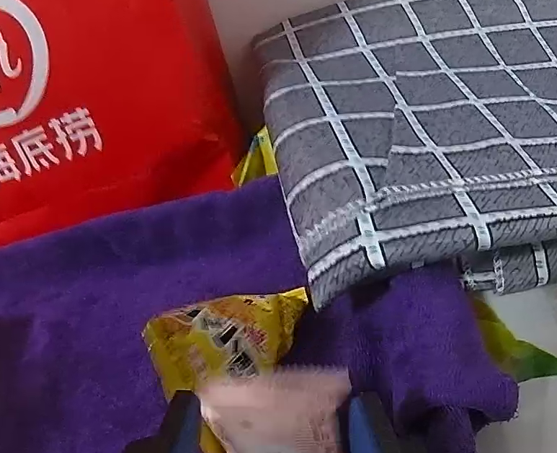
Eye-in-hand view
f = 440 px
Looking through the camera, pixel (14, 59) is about 20 centimetres away.
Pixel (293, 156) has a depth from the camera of 21 centimetres.
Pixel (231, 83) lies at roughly 32 centimetres from the camera.
